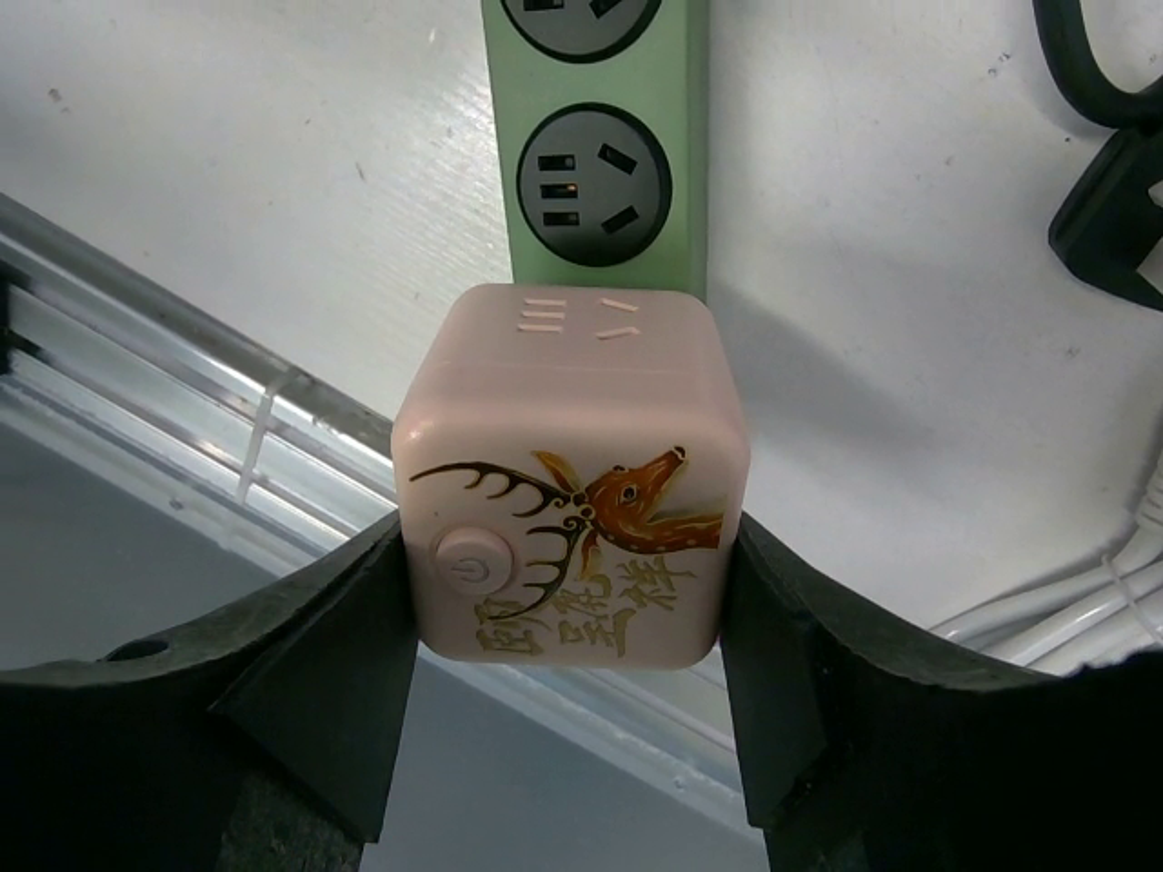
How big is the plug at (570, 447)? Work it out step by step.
Physical size ≈ 7.3 cm
Edges: (562, 663), (577, 287)
Apparent size = sqrt((577 - 562)^2 + (663 - 287)^2) = 376 px
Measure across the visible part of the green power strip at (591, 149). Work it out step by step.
Physical size ≈ 4.8 cm
Edges: (500, 149), (705, 149)
Apparent size = 705 - 500 = 205 px
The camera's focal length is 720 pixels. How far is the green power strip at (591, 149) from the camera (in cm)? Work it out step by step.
Distance from the camera = focal length * physical size / apparent size = 720 * 4.8 / 205 = 16.9 cm
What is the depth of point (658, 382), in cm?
11.6
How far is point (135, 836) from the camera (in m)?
0.060
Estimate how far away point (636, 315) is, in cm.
13.7
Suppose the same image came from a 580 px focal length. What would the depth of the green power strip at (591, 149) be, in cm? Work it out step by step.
Distance from the camera = focal length * physical size / apparent size = 580 * 4.8 / 205 = 13.6 cm
